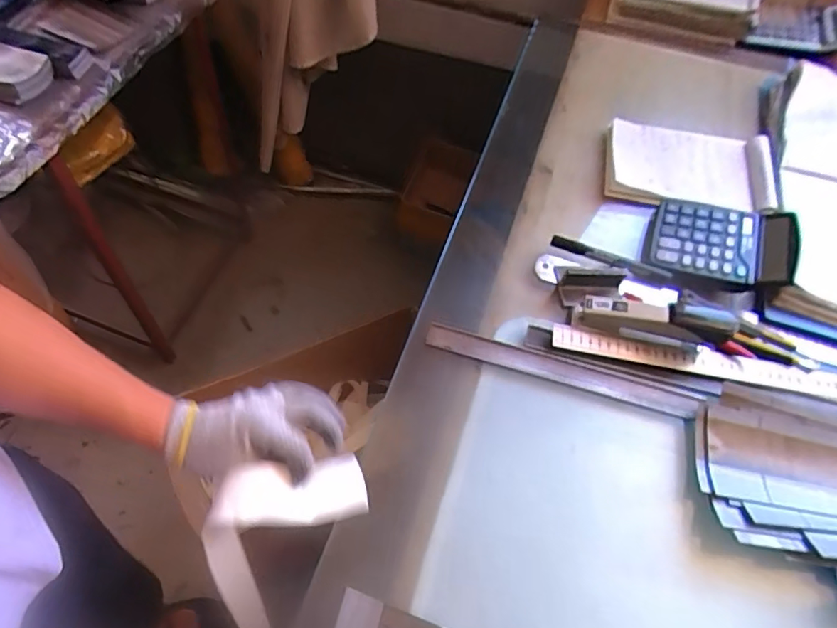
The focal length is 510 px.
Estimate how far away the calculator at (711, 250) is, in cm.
63.0
